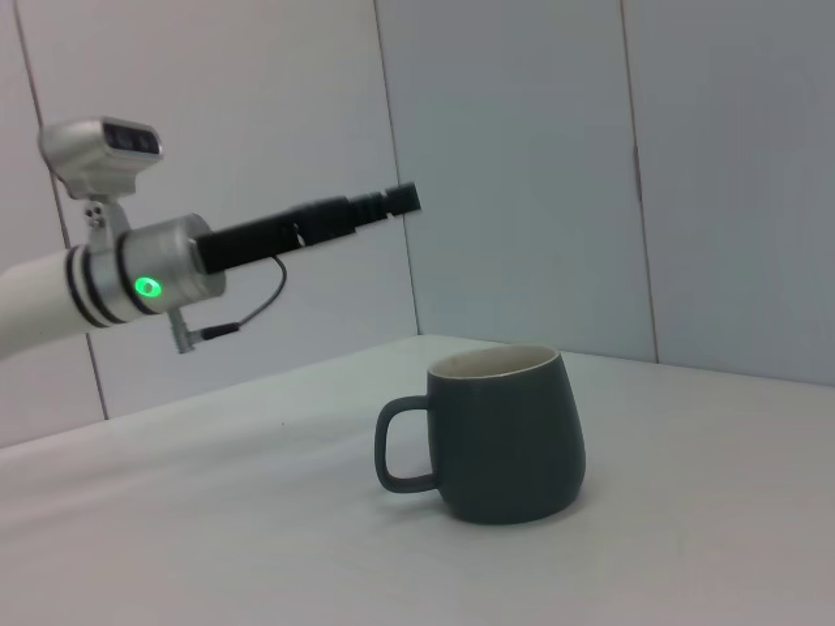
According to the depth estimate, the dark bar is 0.527 m from the camera.
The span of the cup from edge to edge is 0.131 m.
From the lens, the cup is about 0.459 m away.
